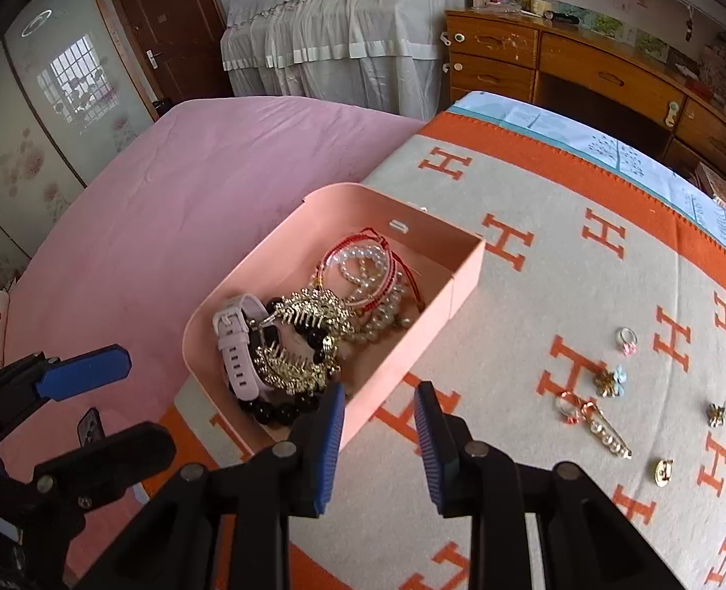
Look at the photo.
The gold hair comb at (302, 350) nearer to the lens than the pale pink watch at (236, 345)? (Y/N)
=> N
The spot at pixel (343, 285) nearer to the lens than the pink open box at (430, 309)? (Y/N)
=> N
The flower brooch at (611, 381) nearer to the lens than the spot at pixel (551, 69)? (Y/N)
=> Y
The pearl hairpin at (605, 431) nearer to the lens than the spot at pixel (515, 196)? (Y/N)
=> Y
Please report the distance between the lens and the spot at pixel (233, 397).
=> 19.4 centimeters
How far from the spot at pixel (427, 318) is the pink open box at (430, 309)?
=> 0.7 centimeters
